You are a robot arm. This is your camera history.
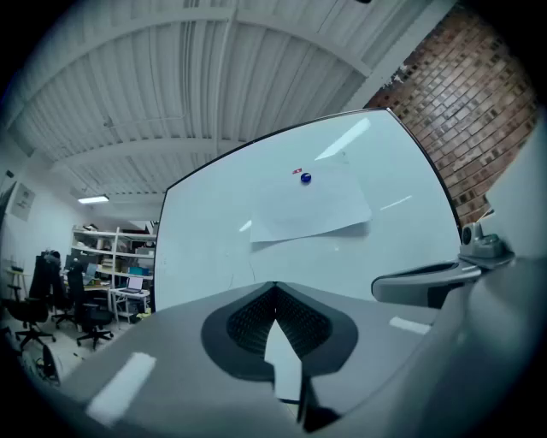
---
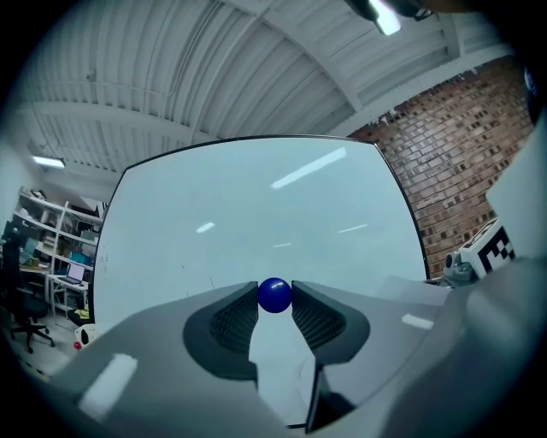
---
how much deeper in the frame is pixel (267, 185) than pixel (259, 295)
26.9 cm
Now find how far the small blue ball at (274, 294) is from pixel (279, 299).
0.6 cm
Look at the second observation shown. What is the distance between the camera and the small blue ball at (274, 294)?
9.6 cm
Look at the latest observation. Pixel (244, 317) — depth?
7.8 cm
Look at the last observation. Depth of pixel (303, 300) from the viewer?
8.2 cm
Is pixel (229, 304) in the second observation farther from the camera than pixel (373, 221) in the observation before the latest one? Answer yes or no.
No
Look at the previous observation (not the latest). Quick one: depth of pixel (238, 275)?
35.2 cm
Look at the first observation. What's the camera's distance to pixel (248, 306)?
7.0 cm
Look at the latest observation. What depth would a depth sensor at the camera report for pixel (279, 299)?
9.5 cm
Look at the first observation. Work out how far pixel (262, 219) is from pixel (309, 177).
18.4 cm
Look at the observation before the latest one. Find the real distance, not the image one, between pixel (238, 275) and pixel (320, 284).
22.5 cm
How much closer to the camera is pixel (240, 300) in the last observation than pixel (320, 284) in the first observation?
19.3 cm
